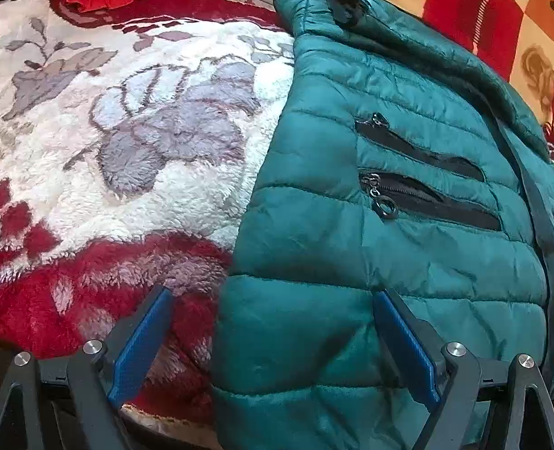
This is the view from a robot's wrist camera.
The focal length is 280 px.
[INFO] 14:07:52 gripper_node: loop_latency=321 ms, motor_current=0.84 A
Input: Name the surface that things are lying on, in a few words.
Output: A fluffy red and white blanket
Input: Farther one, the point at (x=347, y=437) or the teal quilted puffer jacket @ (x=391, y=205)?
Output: teal quilted puffer jacket @ (x=391, y=205)
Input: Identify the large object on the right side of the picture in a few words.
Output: A teal quilted puffer jacket
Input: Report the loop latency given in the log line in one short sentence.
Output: The loop latency is 321 ms.
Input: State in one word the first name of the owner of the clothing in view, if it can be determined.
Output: Unknown
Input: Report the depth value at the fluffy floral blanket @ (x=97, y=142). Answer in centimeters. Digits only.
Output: 14.5
